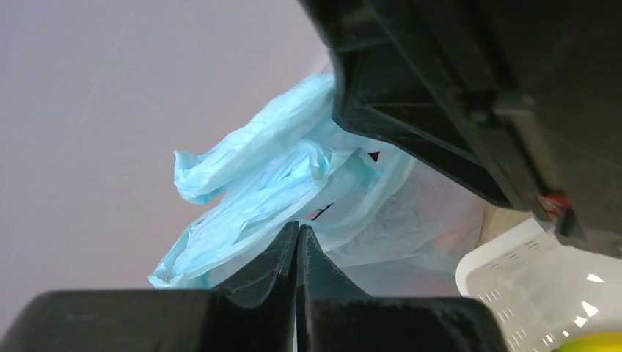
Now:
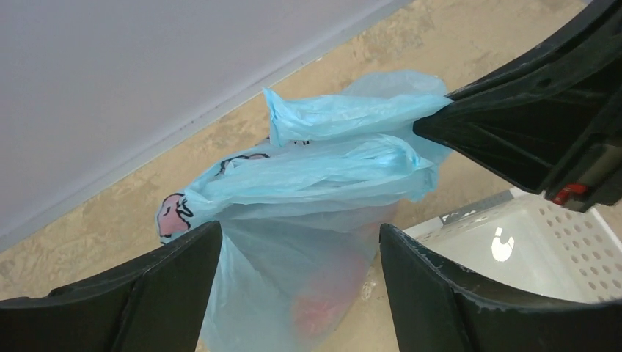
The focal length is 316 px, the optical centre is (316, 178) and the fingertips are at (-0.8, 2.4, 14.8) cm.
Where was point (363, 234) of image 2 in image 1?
[433, 252]
